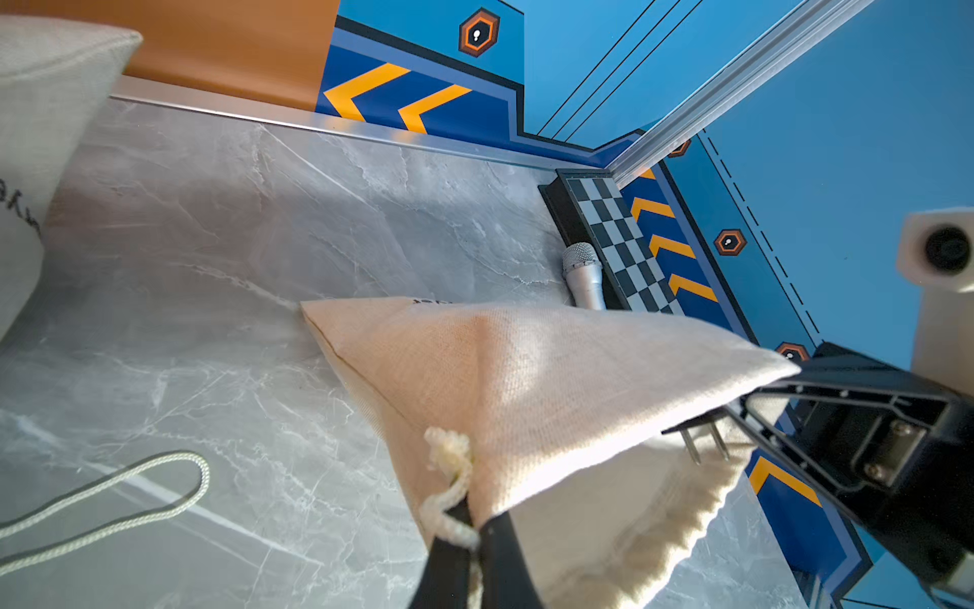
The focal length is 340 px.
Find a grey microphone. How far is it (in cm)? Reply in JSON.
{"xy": [580, 259], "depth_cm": 43.1}
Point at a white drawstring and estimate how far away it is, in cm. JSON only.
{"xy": [150, 516], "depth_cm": 17.7}
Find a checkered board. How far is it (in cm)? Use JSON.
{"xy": [624, 246], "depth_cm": 51.2}
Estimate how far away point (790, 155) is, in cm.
52.7
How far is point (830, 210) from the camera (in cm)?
50.1
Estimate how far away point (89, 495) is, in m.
0.169
